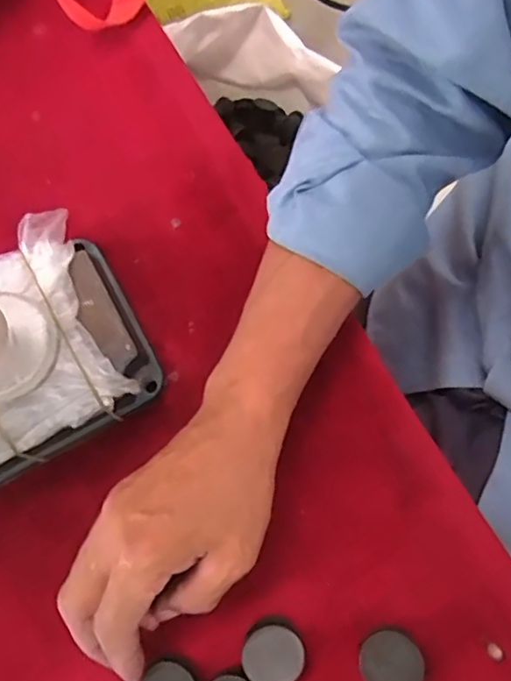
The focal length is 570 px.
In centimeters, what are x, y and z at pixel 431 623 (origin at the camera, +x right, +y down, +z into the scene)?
(10.0, 16.1, 31.8)

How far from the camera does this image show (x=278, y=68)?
60.5 centimetres

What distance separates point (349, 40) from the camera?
12.68 inches

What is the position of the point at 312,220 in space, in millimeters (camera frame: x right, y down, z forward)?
(31, -66, 309)

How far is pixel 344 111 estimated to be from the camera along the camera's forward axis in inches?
12.65

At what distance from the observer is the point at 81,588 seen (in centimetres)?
28.6

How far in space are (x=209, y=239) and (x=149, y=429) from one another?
0.127 meters

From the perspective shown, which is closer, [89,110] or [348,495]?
[348,495]

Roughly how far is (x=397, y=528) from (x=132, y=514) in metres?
0.158

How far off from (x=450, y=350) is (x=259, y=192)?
0.700ft

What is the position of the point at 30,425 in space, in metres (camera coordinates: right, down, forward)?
(-0.123, 0.047, 0.317)

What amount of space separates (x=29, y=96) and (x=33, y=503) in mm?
274

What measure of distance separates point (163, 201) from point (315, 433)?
184 millimetres

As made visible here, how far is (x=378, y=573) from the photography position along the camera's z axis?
327mm

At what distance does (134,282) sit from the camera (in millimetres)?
369

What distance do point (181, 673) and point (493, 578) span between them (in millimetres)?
185

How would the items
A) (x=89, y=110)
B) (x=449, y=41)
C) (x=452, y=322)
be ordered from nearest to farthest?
1. (x=449, y=41)
2. (x=89, y=110)
3. (x=452, y=322)

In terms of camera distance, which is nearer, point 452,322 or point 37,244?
point 37,244

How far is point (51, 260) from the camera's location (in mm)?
332

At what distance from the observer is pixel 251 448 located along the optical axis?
0.291 meters

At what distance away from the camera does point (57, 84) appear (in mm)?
403

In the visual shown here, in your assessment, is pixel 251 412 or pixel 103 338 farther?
pixel 103 338

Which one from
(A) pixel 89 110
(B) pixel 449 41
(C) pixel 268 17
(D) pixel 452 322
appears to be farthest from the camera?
(C) pixel 268 17
